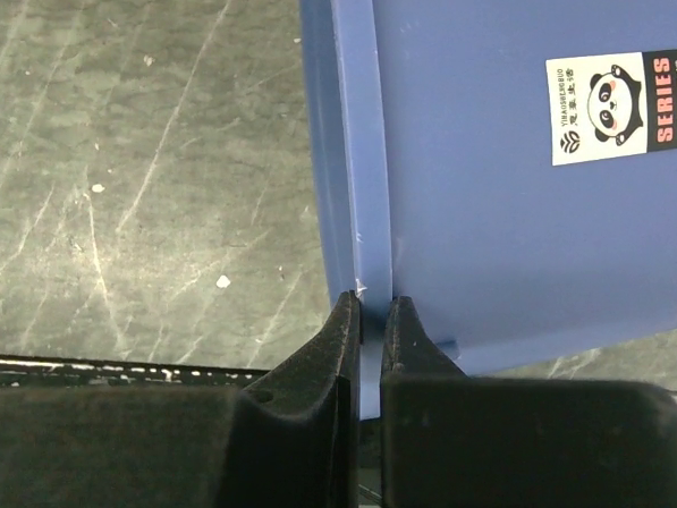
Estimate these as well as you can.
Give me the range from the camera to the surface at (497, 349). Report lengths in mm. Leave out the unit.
164
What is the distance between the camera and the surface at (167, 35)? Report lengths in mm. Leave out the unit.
335
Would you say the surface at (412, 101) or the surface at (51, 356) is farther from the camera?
surface at (51, 356)
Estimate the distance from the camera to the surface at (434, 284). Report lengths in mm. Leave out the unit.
144
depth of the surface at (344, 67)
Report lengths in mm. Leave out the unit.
122
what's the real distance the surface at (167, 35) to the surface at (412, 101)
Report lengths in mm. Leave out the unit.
266
